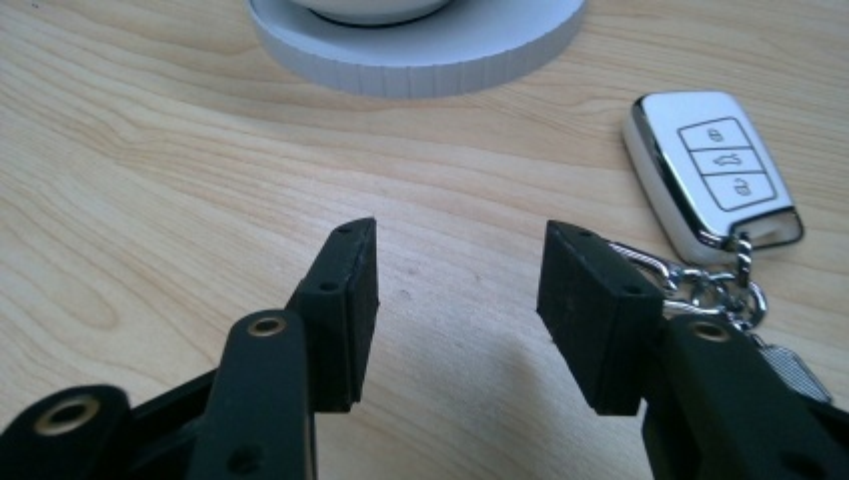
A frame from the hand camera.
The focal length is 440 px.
[INFO] the fob at pixel [715, 187] est. width (centimeters): 4
[INFO] depth reading for the fob at pixel [715, 187] (centimeters): 13
